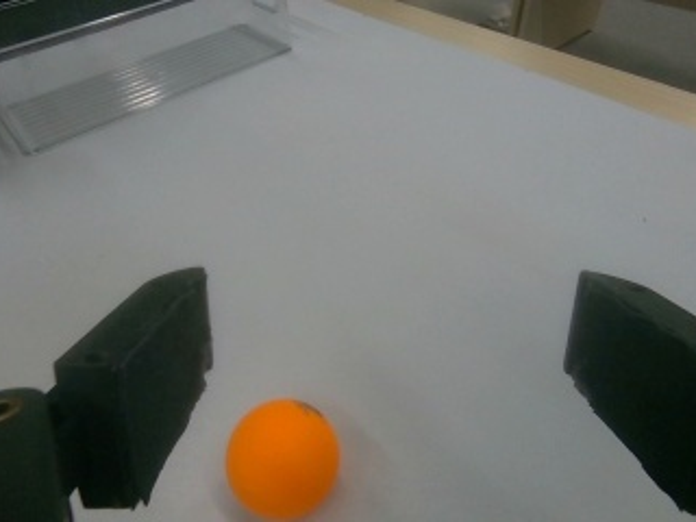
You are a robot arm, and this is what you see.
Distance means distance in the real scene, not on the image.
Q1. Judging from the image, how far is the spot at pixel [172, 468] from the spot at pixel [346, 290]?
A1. 11 centimetres.

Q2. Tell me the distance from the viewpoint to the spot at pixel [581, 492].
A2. 18 centimetres.

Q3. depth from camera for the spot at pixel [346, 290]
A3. 25 centimetres.

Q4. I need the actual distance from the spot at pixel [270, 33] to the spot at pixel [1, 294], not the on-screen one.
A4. 31 centimetres.

